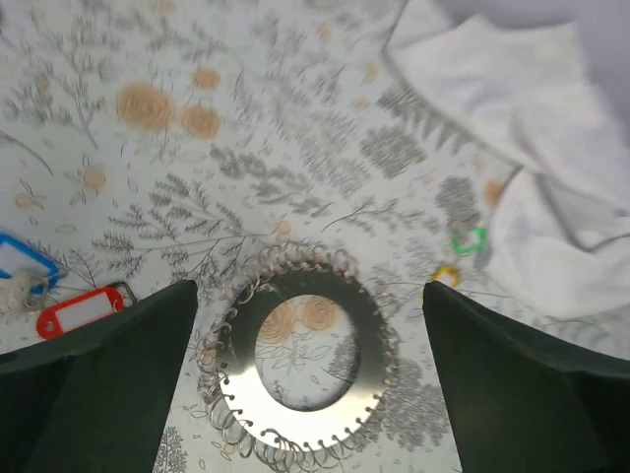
**Question:** How far forward is the red-headed key, measured from the fingertips along where the gripper points?
**Answer:** 3.6 centimetres

**Question:** In order to align with the red-headed key, should the arm translate left or right?
**Answer:** left

